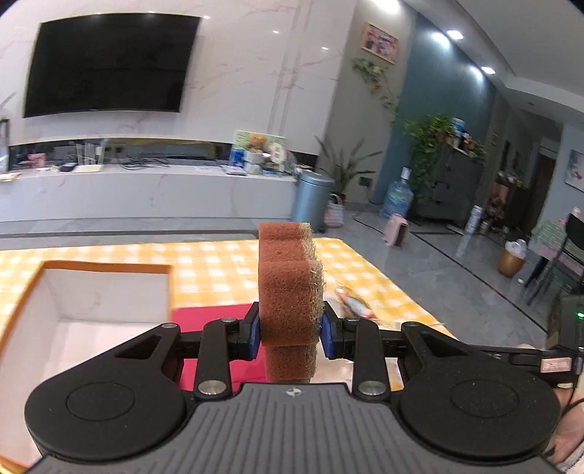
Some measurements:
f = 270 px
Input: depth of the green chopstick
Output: no green chopstick in view
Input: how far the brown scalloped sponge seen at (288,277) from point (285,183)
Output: 184.9 centimetres
